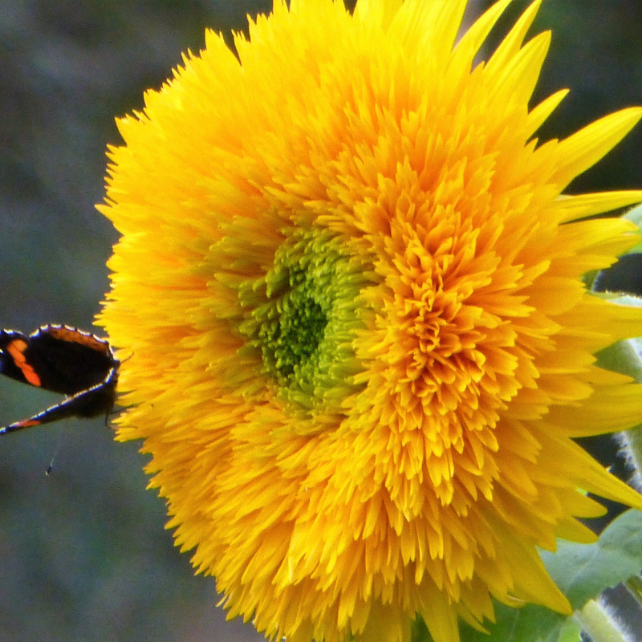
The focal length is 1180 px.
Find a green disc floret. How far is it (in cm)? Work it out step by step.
Pixel: (308, 318)
Opposite edges: (305, 412), (311, 230)
Size in the image = sqrt((311 - 305)^2 + (412 - 230)^2) = 182 px
Physical size: about 3.8 cm
Depth = focal length * physical size / size in the image = 1180 * 3.8 / 182 = 24.6 cm
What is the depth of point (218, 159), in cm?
23.6
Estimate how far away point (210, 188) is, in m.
0.236
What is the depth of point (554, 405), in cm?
21.0
